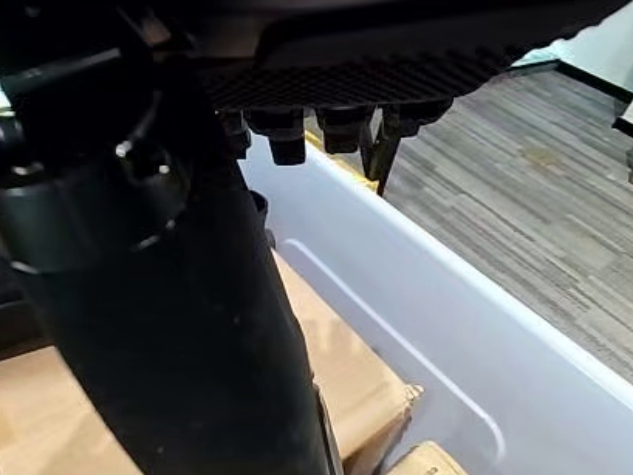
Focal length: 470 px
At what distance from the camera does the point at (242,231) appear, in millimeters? About 67 mm
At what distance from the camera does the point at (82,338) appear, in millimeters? About 62 mm
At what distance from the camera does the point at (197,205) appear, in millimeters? About 60 mm
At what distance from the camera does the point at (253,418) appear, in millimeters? About 75 mm
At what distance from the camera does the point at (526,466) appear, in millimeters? About 294 mm
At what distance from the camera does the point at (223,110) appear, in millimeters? About 76 mm
